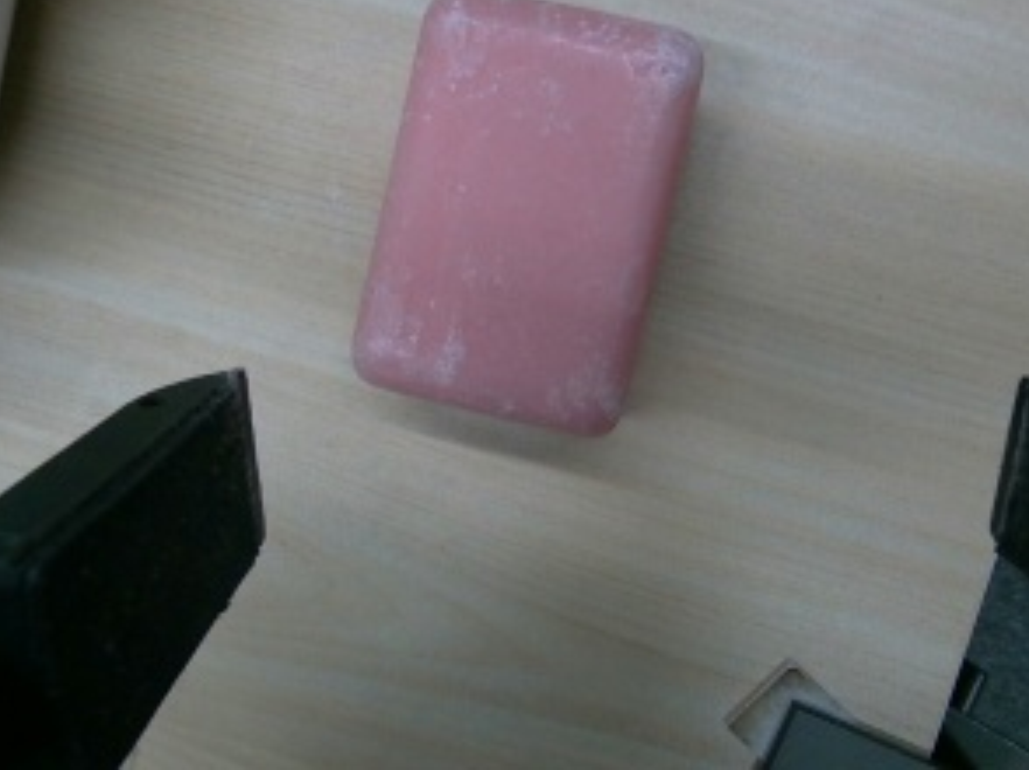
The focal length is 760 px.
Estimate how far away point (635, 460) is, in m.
0.17
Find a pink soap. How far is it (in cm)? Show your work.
Position in the image: (530, 204)
Edge pixels: (484, 410), (572, 7)
Span in pixels = √((572 - 484)² + (410 - 7)²) = 412 px
Physical span ≈ 7.4 cm
Depth = focal length × physical span / span in pixels = 760 × 7.4 / 412 = 13.7 cm
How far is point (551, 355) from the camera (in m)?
0.14
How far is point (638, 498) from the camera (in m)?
0.17
